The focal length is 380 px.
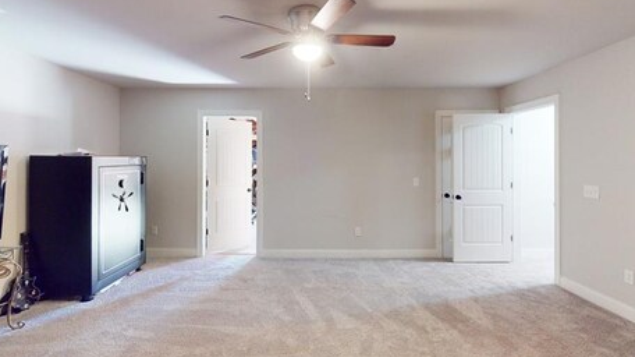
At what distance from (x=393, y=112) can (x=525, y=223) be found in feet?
8.74

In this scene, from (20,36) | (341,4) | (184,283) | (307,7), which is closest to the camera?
(341,4)

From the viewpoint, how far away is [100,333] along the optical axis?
2.83m

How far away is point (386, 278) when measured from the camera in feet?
14.2

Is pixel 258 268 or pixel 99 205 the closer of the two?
pixel 99 205

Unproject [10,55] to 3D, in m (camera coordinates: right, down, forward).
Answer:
(-2.74, -1.10, 3.40)

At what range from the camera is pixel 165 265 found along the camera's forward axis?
481cm

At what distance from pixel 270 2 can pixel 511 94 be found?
12.6ft

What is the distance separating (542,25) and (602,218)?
6.15 feet

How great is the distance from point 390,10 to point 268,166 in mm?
3064

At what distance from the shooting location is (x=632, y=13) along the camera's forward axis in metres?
2.72

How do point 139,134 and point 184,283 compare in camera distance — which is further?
point 139,134

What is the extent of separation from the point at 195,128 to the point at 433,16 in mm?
3632

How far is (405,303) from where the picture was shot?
3.53m

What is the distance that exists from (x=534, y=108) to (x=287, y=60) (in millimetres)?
2971

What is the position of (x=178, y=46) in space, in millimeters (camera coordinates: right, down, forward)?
(-1240, -1171, 3423)

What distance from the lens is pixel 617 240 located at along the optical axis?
11.0ft

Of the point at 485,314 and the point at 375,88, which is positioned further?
the point at 375,88

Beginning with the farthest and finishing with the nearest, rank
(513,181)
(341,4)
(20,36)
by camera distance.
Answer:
(513,181) → (20,36) → (341,4)

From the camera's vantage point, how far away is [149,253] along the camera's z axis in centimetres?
528

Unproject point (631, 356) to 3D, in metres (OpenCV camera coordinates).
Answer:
(2.10, 1.19, 2.54)

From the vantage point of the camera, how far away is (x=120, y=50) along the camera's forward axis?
11.6 ft

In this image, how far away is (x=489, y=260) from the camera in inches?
199
